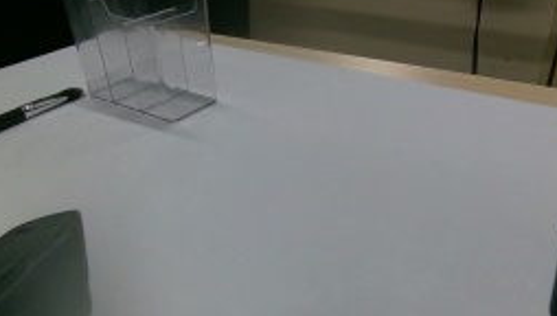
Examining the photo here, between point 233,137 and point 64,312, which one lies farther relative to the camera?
point 233,137

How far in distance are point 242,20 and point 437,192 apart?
1242 mm

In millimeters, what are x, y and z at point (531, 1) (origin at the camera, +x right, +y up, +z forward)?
(694, 428, 1339)

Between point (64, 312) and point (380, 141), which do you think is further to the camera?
point (380, 141)

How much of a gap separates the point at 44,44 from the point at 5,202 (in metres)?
0.691

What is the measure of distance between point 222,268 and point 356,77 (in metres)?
0.292

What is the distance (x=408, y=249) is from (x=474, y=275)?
36 mm

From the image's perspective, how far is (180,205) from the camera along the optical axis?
0.998 ft

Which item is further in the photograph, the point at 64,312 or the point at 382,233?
the point at 382,233

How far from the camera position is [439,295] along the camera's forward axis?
226mm

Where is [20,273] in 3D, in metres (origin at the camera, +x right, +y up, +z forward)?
(-0.037, -0.017, 0.068)

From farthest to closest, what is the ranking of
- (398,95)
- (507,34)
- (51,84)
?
(507,34), (51,84), (398,95)

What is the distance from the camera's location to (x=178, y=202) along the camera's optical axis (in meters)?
0.306

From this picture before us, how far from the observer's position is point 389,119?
39.7 centimetres

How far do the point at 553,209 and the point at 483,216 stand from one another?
0.042 metres

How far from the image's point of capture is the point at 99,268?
0.255 metres

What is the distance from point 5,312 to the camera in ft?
0.208

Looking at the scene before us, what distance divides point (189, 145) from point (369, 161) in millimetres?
140

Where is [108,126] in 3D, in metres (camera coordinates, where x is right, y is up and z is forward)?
(-0.147, 0.027, 0.413)

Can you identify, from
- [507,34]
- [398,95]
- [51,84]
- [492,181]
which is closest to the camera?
[492,181]

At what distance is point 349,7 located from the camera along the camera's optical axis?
1.632m

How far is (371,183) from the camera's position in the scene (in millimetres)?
315

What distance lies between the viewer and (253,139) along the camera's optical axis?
0.379 meters
